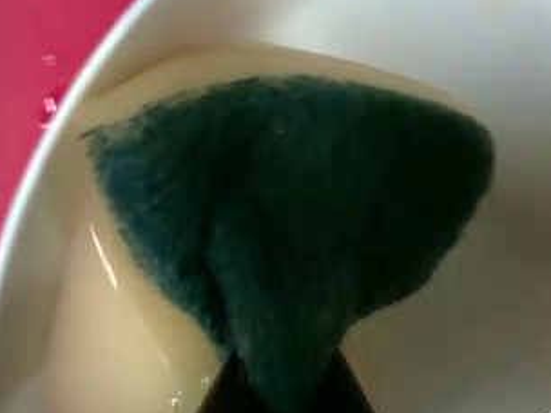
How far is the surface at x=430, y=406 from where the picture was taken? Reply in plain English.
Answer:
The distance between the lens and the surface at x=430, y=406 is 11.6cm.
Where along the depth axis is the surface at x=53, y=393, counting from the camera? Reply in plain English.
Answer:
In this image, the depth of the surface at x=53, y=393 is roughly 9.9cm.
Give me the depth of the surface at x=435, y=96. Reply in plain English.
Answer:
The z-distance from the camera to the surface at x=435, y=96 is 10.4cm.
